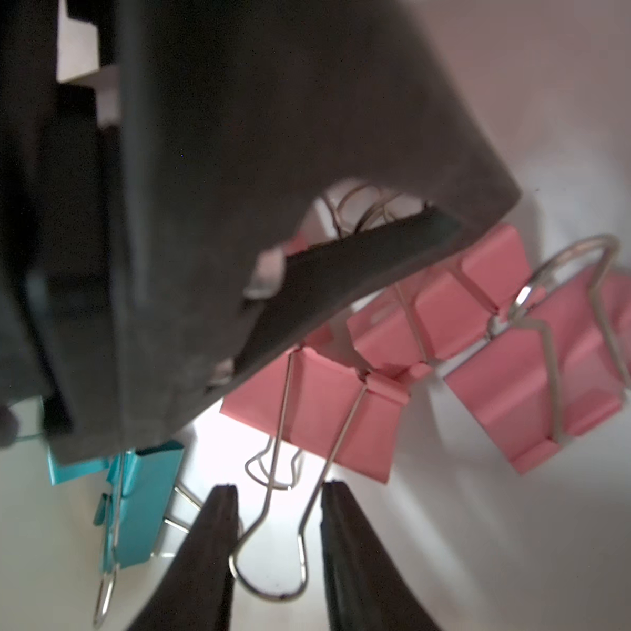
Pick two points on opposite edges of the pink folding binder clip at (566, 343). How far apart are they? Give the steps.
Real span: about 4.0 cm
Endpoints: (523, 289), (619, 409)
Apparent span = sqrt((619 - 523)^2 + (409 - 289)^2) = 154 px
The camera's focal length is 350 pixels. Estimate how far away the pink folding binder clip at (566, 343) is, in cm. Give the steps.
Distance = focal length * real span / apparent span = 350 * 4.0 / 154 = 9.1 cm
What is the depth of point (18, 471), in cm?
13.0
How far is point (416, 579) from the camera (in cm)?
11.8
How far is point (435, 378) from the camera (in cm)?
11.7
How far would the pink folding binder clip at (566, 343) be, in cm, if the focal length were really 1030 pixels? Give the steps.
Distance = focal length * real span / apparent span = 1030 * 4.0 / 154 = 26.8 cm
